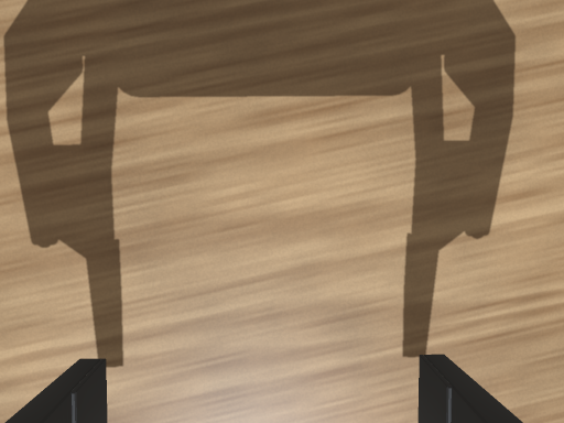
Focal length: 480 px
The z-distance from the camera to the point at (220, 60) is 6in.
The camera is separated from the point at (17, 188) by 6in.
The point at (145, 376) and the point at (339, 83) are 4in apart.
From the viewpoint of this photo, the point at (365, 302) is 6in away.
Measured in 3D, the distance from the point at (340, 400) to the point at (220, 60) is 5in.
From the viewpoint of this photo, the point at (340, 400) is 6in away.
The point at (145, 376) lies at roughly 6in from the camera.
